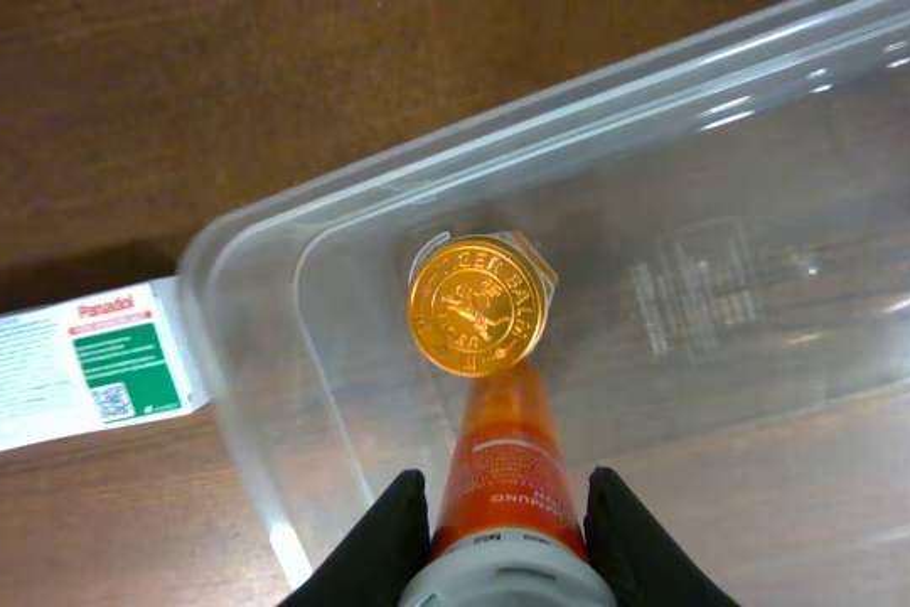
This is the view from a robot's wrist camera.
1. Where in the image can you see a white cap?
(509, 575)
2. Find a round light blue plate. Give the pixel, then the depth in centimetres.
not in this picture
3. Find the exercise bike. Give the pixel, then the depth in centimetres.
no exercise bike in view
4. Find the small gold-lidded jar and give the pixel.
(476, 304)
